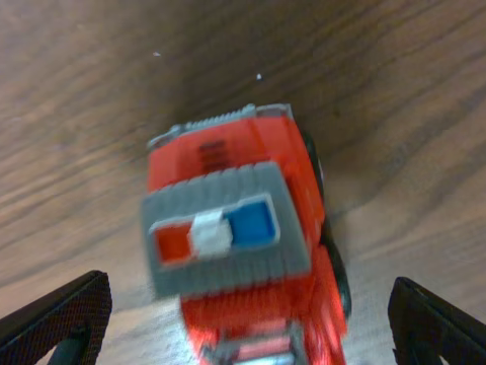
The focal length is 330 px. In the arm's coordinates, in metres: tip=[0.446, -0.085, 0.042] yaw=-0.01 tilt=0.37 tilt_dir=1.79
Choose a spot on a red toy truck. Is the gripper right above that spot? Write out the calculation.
Red toy truck: pixel (234, 238)
Going straight down, the gripper lands at: (244, 301)
Gap right in the picture ≈ 0.000 m
Gap up in the picture ≈ 0.022 m
Picture right, in the arm's axes = (cos(yaw), sin(yaw)) = (cos(-0.01), sin(-0.01)) = (1.000, -0.010)
Picture up, in the arm's axes = (-sin(yaw), cos(yaw)) = (0.010, 1.000)
Move = gap right · picture right + gap up · picture up = 0.000 · (1.000, -0.010) + 0.022 · (0.010, 1.000) = (0.000, 0.022) m
Goal = tip + move = (0.446, -0.085) + (0.000, 0.022) = (0.446, -0.063) m
Length of the move = √(0.000² + 0.022²) = 0.022 m
Lined up (within 0.02 m)? 0.022 ≥ 0.02, so no
